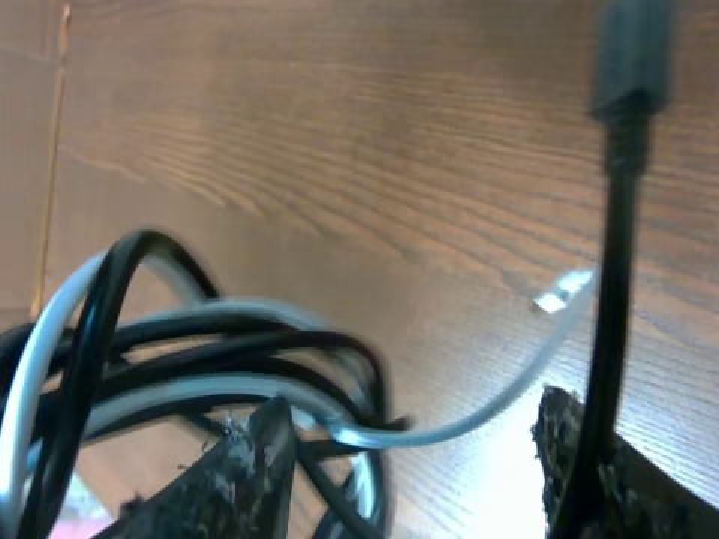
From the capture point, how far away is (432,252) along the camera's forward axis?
34.2 cm

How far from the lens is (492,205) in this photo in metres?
0.311

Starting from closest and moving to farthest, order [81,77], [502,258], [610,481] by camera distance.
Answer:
[610,481] < [502,258] < [81,77]

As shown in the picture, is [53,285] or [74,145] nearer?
[74,145]

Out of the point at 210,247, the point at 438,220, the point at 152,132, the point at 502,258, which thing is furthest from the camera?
the point at 152,132

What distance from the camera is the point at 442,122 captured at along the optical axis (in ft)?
1.100

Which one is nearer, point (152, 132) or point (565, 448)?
point (565, 448)

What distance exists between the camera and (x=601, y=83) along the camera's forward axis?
0.265 metres

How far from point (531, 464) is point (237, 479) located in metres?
0.272

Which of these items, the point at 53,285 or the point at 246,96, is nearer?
the point at 246,96

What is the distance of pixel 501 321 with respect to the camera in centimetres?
30.8

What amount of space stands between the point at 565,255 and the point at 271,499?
0.242 metres

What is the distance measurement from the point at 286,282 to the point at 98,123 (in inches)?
16.98

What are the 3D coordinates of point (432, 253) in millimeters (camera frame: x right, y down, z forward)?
(52, -11, 342)

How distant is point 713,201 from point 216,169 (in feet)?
1.423

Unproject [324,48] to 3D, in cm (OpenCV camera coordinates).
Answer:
(-2.8, -18.5, 40.9)

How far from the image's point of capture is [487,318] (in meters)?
0.315

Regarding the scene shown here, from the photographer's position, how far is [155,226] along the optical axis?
0.592 meters

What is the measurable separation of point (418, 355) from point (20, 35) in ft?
2.467

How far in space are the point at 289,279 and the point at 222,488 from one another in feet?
1.228

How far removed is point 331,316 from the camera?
0.406 metres

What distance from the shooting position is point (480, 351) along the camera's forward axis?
318 mm

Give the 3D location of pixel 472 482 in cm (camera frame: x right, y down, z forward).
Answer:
(7.7, 14.5, 32.3)
